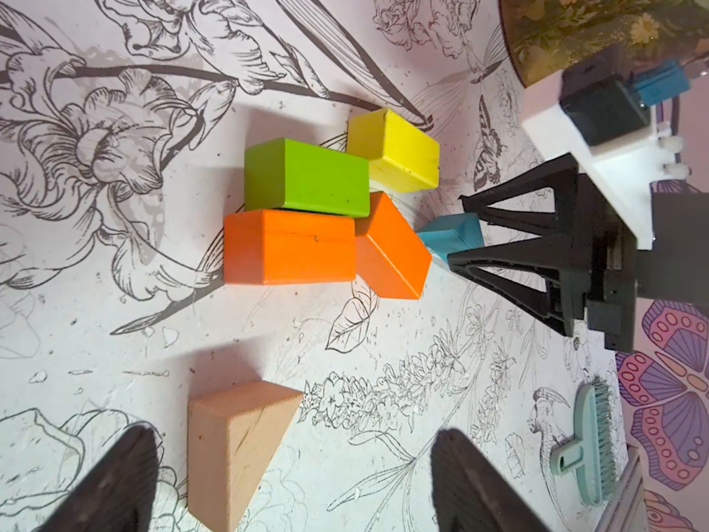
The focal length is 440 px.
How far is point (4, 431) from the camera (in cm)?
14.1
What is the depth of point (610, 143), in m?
0.208
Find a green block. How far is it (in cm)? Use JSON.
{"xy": [307, 176], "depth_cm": 20.5}
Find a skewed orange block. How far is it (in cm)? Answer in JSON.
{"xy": [393, 248], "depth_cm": 24.5}
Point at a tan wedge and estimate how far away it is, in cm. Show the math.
Location: (235, 451)
Edge pixels: (187, 428), (267, 469)
Size in pixels = √((267 − 187)² + (469 − 428)²) = 90 px
Physical size ≈ 3.6 cm
Depth = focal length × physical size / size in pixels = 440 × 3.6 / 90 = 17.6 cm
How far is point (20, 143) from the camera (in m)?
0.152
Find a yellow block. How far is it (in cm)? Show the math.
Location: (396, 149)
Edge pixels: (349, 122), (438, 183)
Size in pixels = √((438 − 349)² + (183 − 122)²) = 108 px
Physical size ≈ 6.8 cm
Depth = focal length × physical size / size in pixels = 440 × 6.8 / 108 = 27.7 cm
